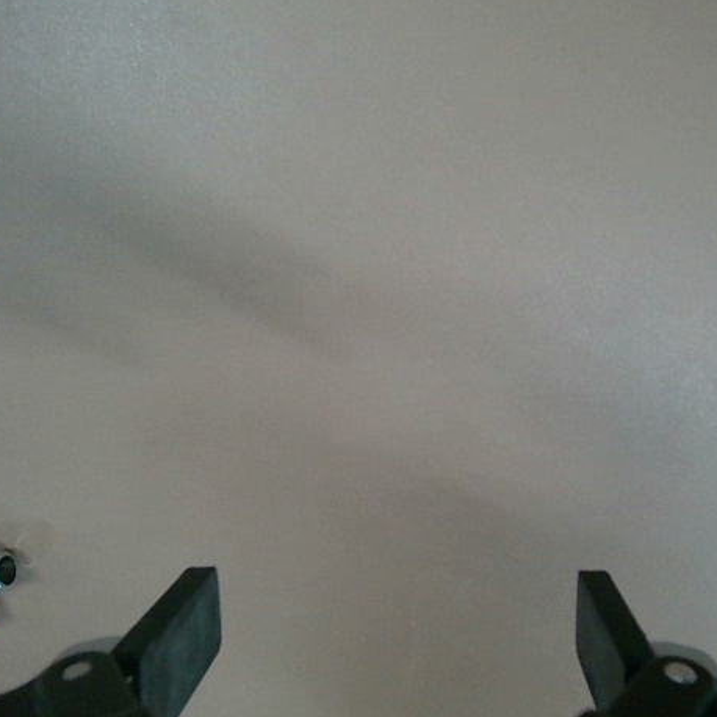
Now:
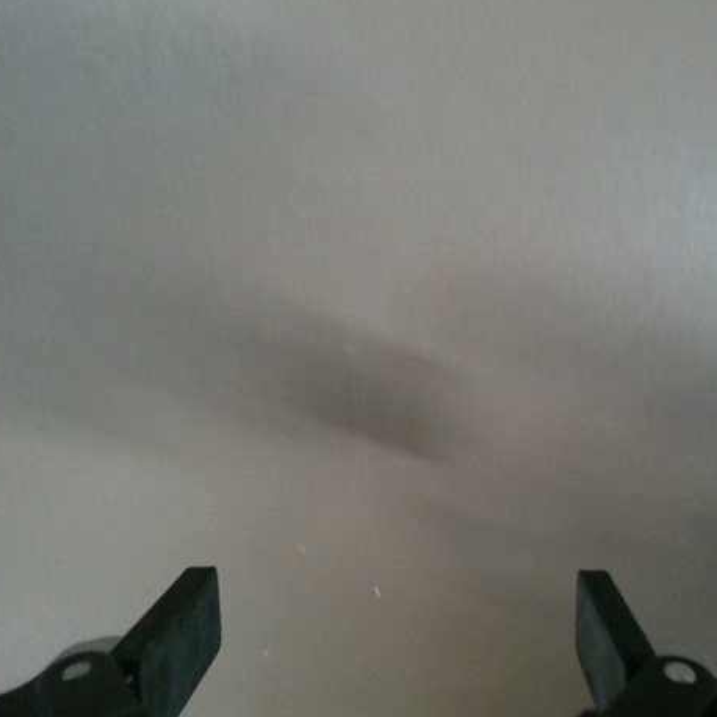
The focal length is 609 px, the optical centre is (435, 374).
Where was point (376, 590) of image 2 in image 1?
out of view
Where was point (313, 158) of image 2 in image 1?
[413, 520]
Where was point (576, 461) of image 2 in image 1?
[539, 689]
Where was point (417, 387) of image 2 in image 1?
[450, 644]
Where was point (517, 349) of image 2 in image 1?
[514, 627]
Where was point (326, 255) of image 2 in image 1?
[410, 570]
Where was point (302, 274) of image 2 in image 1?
[393, 579]
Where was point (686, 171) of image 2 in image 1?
[622, 542]
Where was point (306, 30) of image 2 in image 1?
[423, 457]
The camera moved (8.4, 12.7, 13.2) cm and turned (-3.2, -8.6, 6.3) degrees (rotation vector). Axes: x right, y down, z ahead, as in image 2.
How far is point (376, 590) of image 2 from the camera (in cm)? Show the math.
Same point in image 1: out of view, so can't triangulate
Estimated depth ≈ 25.0 cm
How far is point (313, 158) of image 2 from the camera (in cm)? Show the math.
Same point in image 1: (413, 520)
Lens distortion: small
Without the rotation = (413, 520) rotated by (3.2, 8.6, -6.3) degrees = (519, 482)
Disparity in y = 482 − 158 = 324 px
Pixels from centre = 482 − 374 = 108 px
Depth = (focal length × move down − pixels from centre × move ahead) / disparity = (609 × 12.7 − 108 × 13.2) / 324 = (7734.3 − 1425.6) / 324 = 6308.7 / 324 = 19.5 cm
